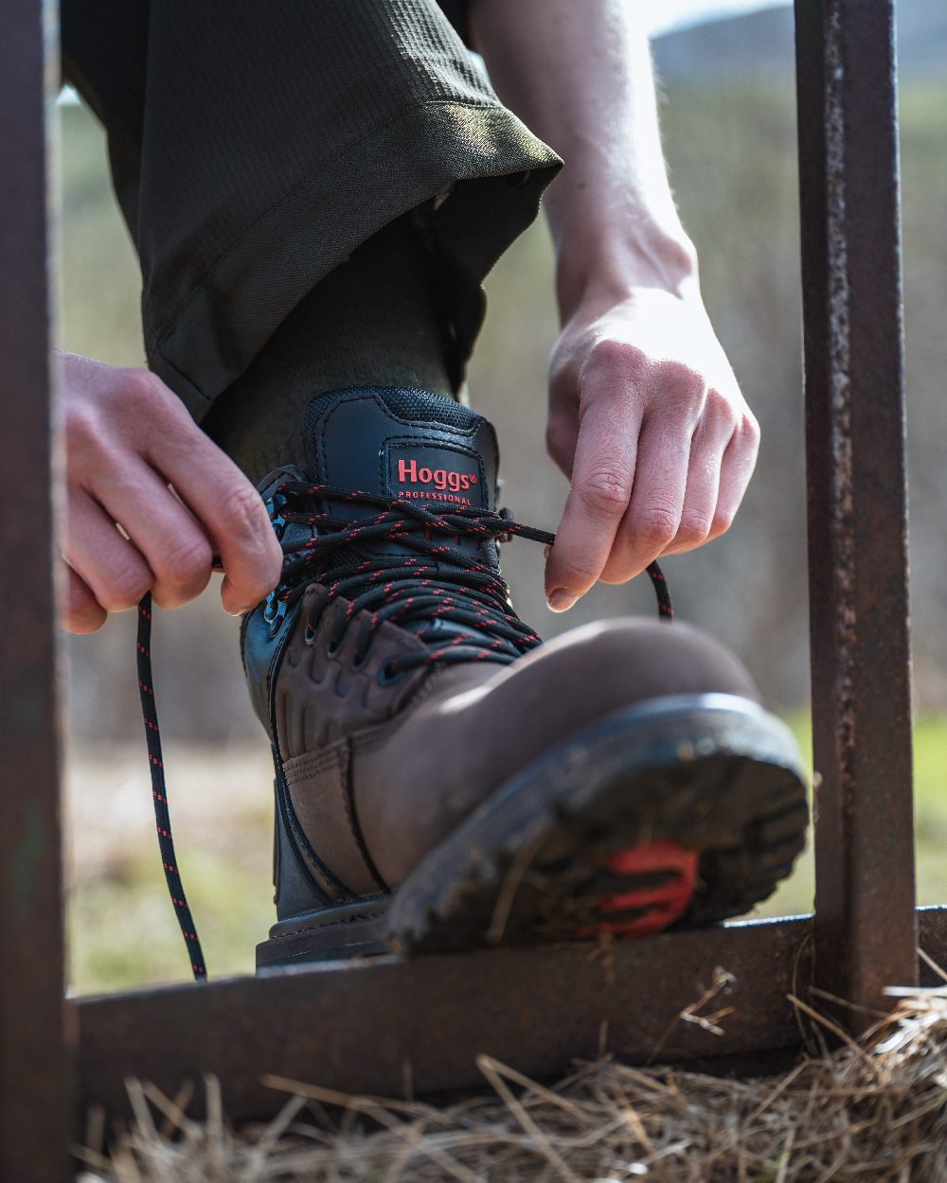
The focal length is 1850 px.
Q1. Estimate the camera's range to the spot at pixel column 553, row 1001. Round it.
A1. Around 21 inches

Q2. Which is farther from the spot the photo was taken from, the dark sock at column 337, row 350 or the brown leather boot at column 483, row 720?
A2. The dark sock

Q3. Which of these two is further from the camera: the spot at pixel column 878, row 794, the boot sole at column 598, row 841?
A3. The spot at pixel column 878, row 794

Q4. Estimate the distance from the camera to the rusty metal bar at column 444, row 1018. Round it.
A4. Around 21 inches

Q5. Give me the range from the camera to the spot at pixel column 868, row 530. Round it.
A5. Around 22 inches

Q6. How far does the spot at pixel column 695, row 373 lie from the point of view of this shot? Round it.
A6. Around 27 inches

Q7. Between the rusty metal bar at column 444, row 1018 and the brown leather boot at column 483, row 720, what's the distance? Round it.
A7. Around 3 inches

